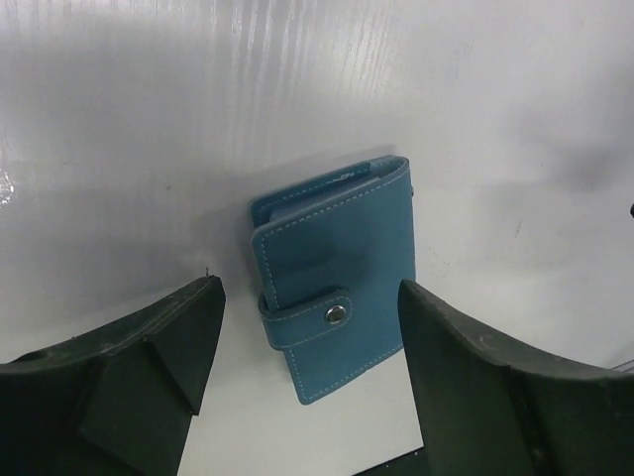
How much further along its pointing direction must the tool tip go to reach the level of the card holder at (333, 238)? 1.8 centimetres in the pointing direction.
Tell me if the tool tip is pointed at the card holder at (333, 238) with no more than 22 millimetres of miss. yes
